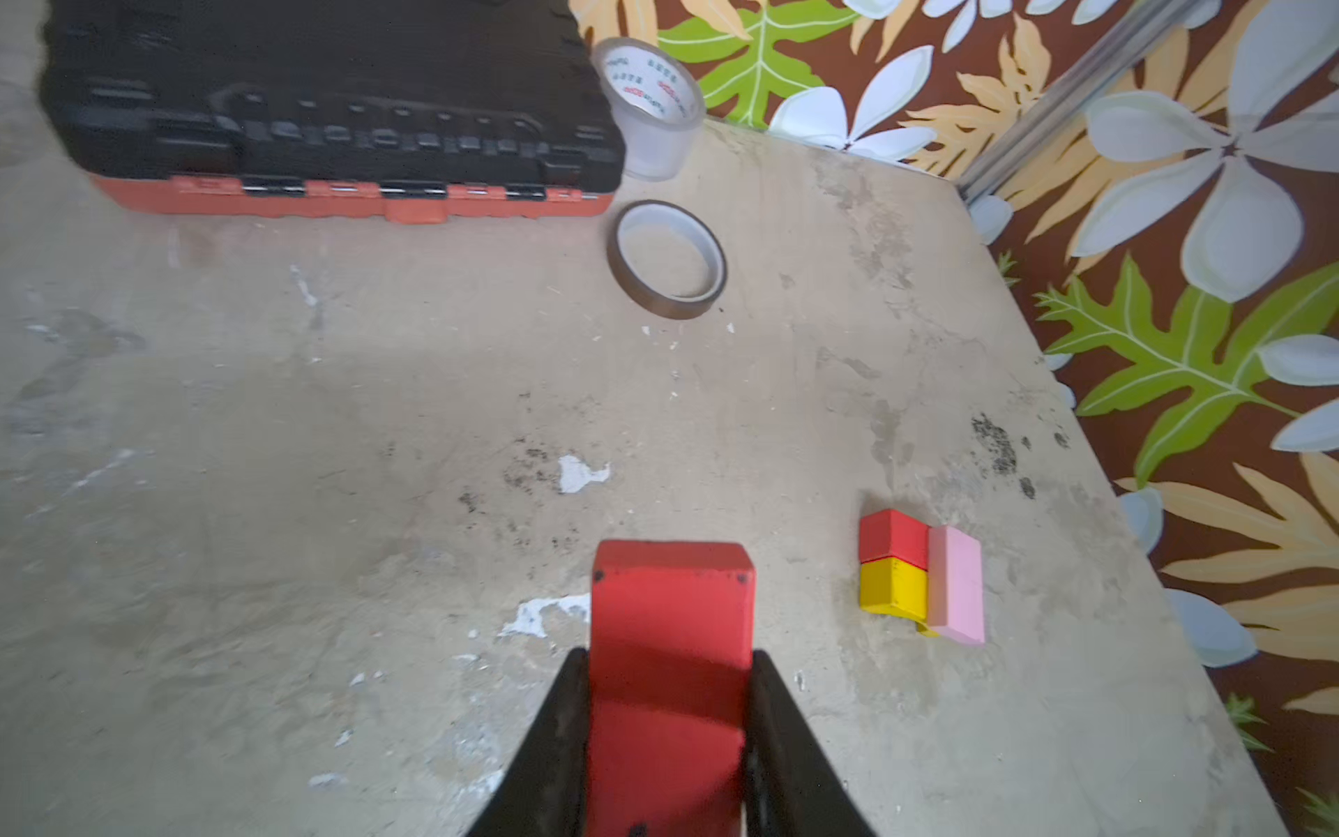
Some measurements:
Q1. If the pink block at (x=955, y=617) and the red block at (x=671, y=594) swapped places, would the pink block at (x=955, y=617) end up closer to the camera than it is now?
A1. Yes.

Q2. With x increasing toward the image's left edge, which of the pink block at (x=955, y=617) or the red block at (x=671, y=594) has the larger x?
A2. The red block.

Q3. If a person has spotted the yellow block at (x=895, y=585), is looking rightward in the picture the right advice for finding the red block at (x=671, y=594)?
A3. No.

